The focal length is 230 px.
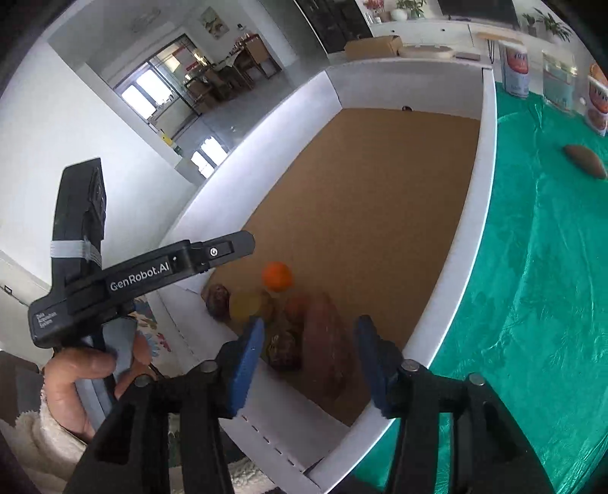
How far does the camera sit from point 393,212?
24.0 cm

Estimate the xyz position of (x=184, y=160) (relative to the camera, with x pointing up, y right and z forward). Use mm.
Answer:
(1485, -1804, 2851)

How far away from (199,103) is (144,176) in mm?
3248

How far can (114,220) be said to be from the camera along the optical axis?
1.504 meters

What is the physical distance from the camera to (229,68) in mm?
2852

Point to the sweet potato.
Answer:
(327, 342)

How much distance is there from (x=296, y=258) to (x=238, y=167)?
0.561 feet

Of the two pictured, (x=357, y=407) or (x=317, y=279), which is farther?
(x=317, y=279)

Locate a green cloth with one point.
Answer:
[551,285]

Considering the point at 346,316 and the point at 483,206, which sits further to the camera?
the point at 346,316

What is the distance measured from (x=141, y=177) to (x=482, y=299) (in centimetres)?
221.3

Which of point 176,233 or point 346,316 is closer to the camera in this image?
point 346,316

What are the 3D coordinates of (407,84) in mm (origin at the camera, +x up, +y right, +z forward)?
(279, 157, 265)

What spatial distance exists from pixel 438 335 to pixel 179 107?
527.3cm

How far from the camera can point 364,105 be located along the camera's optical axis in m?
0.359

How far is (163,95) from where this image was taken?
3134 millimetres

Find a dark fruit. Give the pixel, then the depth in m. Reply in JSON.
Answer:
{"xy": [283, 348], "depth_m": 0.206}

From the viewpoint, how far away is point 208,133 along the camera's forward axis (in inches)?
109.68

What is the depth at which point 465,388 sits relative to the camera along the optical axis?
0.196ft

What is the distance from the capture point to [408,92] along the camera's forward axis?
0.278 meters
